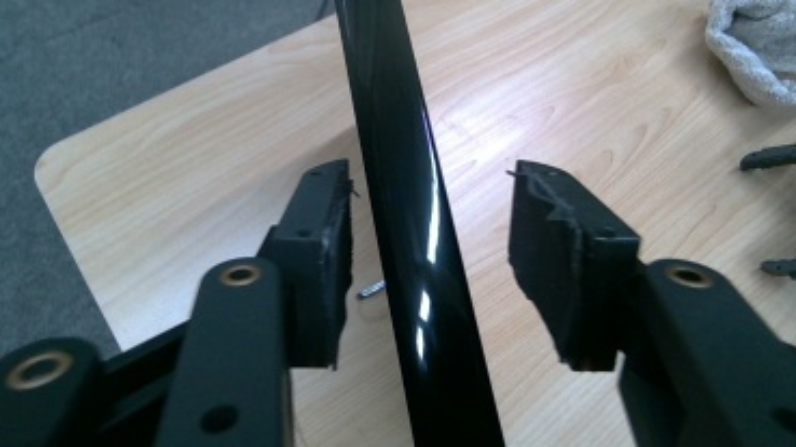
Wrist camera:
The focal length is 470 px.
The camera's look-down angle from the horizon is 72 deg.
